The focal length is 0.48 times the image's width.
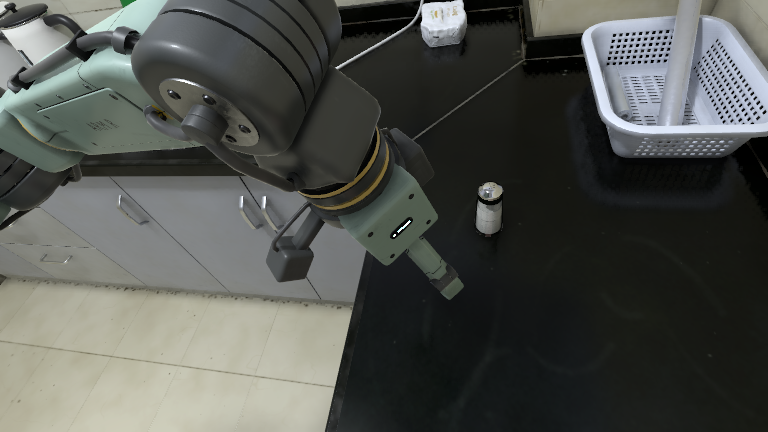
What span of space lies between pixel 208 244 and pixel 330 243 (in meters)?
0.396

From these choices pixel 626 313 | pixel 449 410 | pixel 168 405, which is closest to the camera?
pixel 449 410

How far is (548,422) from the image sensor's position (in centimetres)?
40.2

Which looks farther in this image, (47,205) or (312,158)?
(47,205)

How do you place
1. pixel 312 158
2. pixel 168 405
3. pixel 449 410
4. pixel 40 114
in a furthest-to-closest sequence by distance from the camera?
pixel 168 405 → pixel 449 410 → pixel 40 114 → pixel 312 158

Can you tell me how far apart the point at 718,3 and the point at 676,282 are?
57.1 cm

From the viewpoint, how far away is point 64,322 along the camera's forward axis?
155.7cm

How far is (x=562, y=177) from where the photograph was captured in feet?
1.978

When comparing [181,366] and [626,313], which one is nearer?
[626,313]

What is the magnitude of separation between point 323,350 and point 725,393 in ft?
3.592

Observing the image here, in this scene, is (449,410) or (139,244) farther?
(139,244)

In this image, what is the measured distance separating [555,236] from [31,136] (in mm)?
580

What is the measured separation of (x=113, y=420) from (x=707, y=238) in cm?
166.8

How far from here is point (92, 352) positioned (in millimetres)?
1445

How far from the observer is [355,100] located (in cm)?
20.0

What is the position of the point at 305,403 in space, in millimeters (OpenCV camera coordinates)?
(-247, 590, 1195)

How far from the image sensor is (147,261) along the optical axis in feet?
4.245

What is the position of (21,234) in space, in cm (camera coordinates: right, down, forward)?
(-123.1, 6.3, 128.9)

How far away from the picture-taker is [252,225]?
94.0 centimetres

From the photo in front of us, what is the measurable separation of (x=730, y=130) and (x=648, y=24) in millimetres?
302

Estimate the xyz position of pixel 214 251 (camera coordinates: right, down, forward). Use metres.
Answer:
(-0.514, 0.108, 1.151)

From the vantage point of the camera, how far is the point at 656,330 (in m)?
0.439

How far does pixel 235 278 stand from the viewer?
1.285 metres
